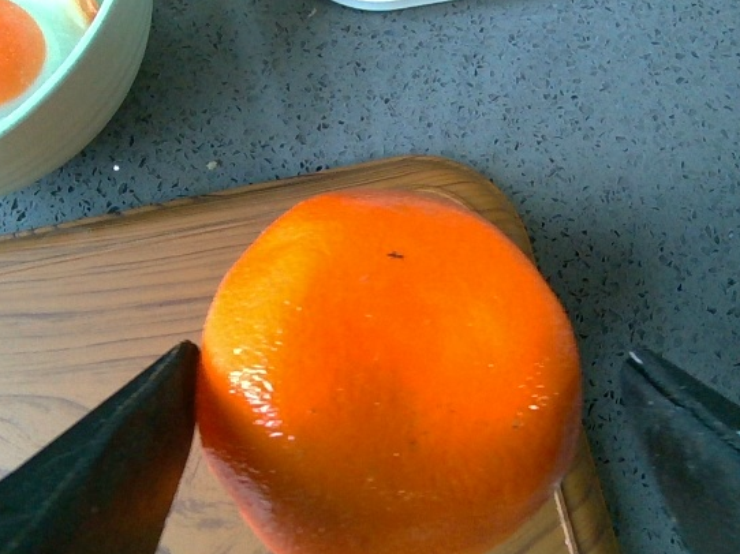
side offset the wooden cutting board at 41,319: 10 cm left
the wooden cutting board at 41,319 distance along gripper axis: 4 cm
